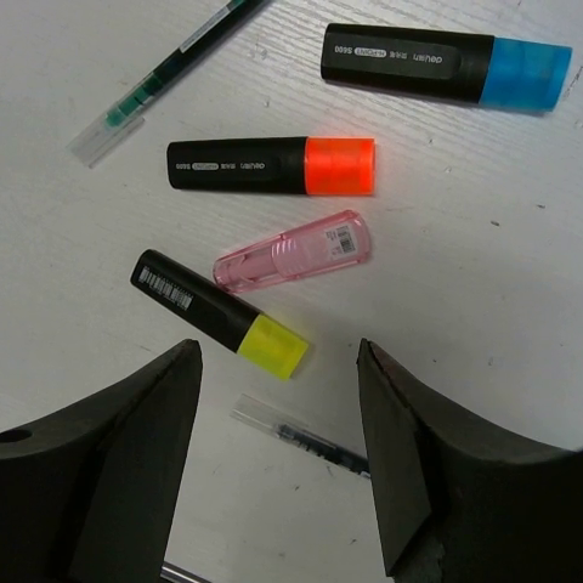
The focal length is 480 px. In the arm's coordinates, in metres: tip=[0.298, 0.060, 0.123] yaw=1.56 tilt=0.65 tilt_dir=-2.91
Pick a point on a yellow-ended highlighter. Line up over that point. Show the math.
Yellow-ended highlighter: at (230, 321)
Spot straight below the gripper: (325, 276)
Error right in the picture ≈ -0.050 m
Error up in the picture ≈ -0.025 m
Picture right, in the arm's axes = (cos(yaw), sin(yaw)) = (cos(1.56), sin(1.56)) = (0.011, 1.000)
Picture up, in the arm's axes = (-sin(yaw), cos(yaw)) = (-1.000, 0.011)
Move = error right × picture right + error up × picture up = -0.050 × (0.011, 1.000) + (-0.025) × (-1.000, 0.011) = (0.024, -0.050) m
Target = tip + move = (0.298, 0.060) + (0.024, -0.050) = (0.322, 0.010) m
Length of the move = √(0.024² + (-0.050)²) = 0.055 m
Lined up before the move (within 0.02 m)? 0.055 ≥ 0.02, so no
